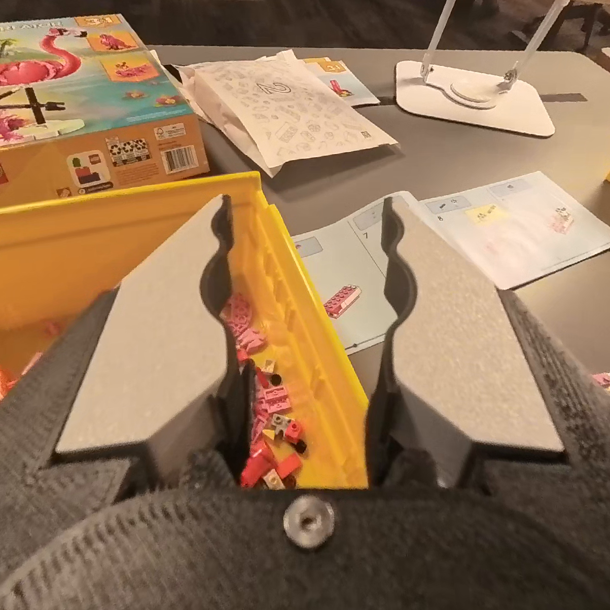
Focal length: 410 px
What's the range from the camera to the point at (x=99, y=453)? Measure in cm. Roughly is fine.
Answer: about 7 cm
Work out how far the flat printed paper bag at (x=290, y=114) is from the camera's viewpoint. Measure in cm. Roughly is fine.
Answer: about 42 cm
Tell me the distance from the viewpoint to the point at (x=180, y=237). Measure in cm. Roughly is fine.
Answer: about 11 cm
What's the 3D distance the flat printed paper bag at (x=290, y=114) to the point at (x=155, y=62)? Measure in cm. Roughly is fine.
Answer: about 16 cm
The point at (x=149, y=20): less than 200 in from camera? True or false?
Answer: true
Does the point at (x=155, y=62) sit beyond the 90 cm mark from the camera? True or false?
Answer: false
